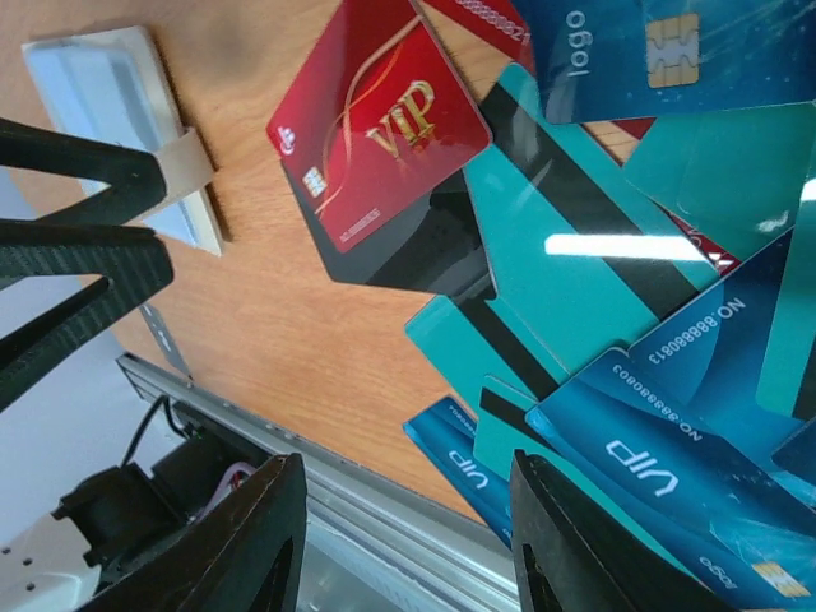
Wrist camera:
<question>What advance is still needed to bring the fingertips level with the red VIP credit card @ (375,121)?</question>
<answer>82 millimeters.</answer>
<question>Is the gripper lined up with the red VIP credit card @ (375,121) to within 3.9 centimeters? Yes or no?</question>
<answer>No.</answer>
